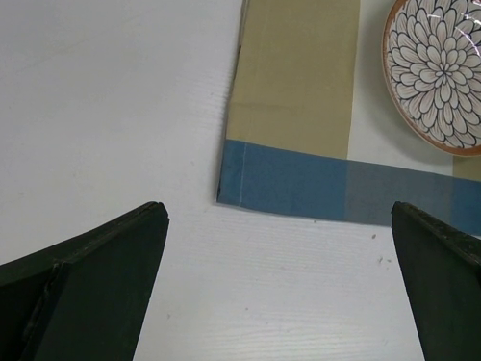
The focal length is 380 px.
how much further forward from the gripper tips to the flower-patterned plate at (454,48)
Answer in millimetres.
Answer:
311 millimetres.
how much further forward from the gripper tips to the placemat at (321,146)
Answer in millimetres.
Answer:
181 millimetres.
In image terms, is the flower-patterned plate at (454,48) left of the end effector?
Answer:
No.
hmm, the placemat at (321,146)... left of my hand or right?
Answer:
Right.
